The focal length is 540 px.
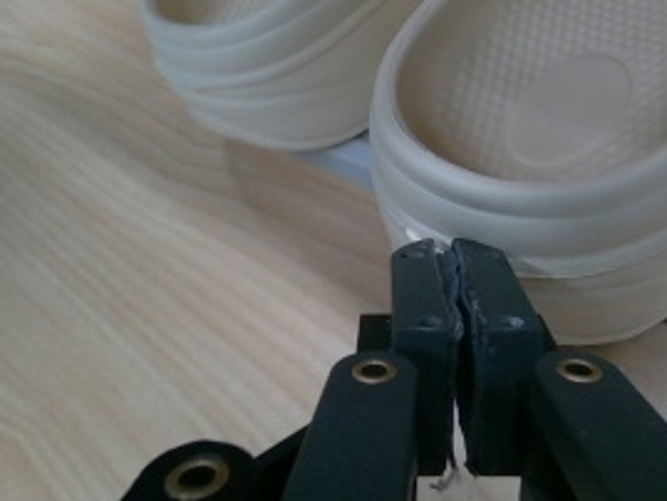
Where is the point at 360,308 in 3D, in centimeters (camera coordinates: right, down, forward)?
(0.9, 1.8, 16.4)

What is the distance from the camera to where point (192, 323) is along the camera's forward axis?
0.602 ft

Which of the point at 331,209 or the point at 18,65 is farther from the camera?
the point at 18,65

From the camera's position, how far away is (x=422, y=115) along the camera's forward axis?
133 mm

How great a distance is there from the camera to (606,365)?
0.225 feet

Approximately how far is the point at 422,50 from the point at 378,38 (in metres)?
0.033

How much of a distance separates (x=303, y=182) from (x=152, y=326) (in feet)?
0.234

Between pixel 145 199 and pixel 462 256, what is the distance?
0.164 metres

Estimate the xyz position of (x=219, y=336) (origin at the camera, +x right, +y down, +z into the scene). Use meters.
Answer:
(-0.036, 0.027, 0.177)

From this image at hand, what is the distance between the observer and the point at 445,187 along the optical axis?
94 millimetres

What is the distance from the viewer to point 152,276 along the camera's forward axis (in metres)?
0.200

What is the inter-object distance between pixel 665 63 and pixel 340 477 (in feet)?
0.403

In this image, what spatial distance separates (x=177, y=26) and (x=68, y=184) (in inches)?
4.51

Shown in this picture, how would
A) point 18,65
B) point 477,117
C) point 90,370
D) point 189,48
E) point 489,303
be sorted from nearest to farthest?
point 489,303 < point 477,117 < point 189,48 < point 90,370 < point 18,65

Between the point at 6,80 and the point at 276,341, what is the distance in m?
0.241

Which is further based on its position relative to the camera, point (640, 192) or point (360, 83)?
point (360, 83)

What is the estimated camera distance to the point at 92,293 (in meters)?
0.206

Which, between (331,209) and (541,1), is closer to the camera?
(541,1)

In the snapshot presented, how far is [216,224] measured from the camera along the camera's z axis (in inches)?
8.00

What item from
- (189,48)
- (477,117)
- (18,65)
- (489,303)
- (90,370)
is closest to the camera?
(489,303)

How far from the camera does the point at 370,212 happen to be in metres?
0.182

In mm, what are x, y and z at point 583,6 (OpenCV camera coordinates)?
(70, -68, 144)

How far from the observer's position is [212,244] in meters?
0.199
